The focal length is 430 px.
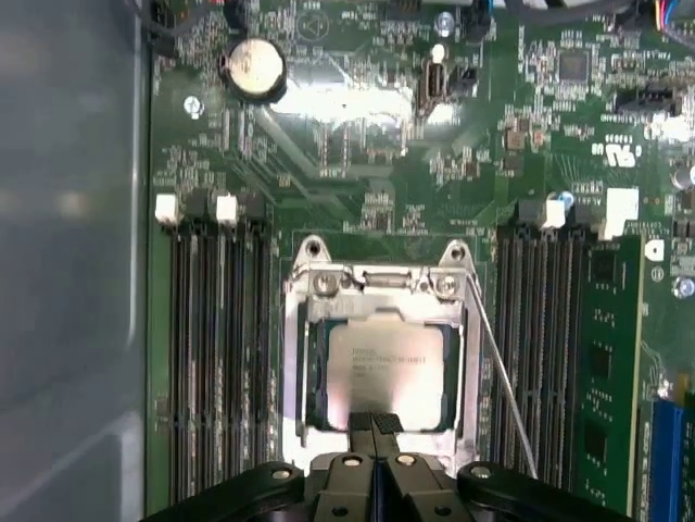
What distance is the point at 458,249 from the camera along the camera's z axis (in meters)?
0.171

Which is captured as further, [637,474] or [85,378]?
[637,474]

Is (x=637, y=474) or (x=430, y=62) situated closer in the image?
(x=430, y=62)

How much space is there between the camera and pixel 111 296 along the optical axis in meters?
0.144

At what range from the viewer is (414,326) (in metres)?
0.163

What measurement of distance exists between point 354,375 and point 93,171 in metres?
0.112

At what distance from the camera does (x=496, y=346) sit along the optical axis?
0.170 m

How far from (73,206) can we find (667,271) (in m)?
0.217

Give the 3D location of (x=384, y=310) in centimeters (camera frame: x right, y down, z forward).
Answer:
(1.5, 1.6, 16.3)

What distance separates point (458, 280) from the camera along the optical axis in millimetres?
166

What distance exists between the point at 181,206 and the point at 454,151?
0.108 m

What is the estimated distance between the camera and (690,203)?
0.560ft

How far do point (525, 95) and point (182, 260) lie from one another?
0.149 m

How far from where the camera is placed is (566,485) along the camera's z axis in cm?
17.0

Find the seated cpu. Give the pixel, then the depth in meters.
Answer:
(386,364), 0.163 meters

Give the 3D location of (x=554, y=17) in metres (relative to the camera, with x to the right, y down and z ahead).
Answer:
(0.078, -0.094, 0.160)

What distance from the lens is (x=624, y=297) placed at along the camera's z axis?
14.5 centimetres
